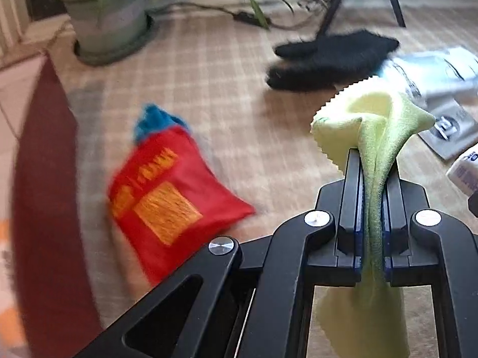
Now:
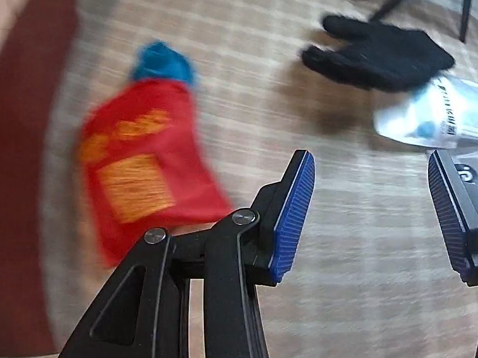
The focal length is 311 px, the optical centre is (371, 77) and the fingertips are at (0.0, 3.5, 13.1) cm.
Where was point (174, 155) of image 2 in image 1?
[190, 177]
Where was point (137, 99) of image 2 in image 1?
[146, 150]
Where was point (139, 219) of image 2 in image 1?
[177, 236]
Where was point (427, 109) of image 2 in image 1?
[389, 85]
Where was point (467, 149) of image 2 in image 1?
[438, 103]
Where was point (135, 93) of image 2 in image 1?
[143, 147]
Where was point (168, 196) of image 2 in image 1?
[195, 209]
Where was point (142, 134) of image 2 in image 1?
[157, 172]
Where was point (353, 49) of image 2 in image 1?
[308, 62]
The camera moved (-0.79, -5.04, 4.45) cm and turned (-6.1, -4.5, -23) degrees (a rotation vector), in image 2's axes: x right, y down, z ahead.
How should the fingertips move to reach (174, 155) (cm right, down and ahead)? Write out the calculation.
Same point in image 1: (190, 177)
Lens distortion: too large to triangulate
Depth: about 16.4 cm
Right of the camera: about -12.5 cm
Down from the camera: about 4.9 cm
Offset = (right, down, depth) - fingertips = (-12.5, 4.9, 16.4) - (0.0, 3.5, 13.1) = (-12.5, 1.4, 3.3) cm
Between the fingers? no
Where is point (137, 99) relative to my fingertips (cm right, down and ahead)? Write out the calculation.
Same point in image 1: (146, 150)
Lens distortion: too large to triangulate
Depth: about 17.0 cm
Right of the camera: about -16.3 cm
Down from the camera: about 1.5 cm
Offset = (right, down, depth) - fingertips = (-16.3, 1.5, 17.0) - (0.0, 3.5, 13.1) = (-16.3, -2.0, 3.9) cm
Between the fingers? no
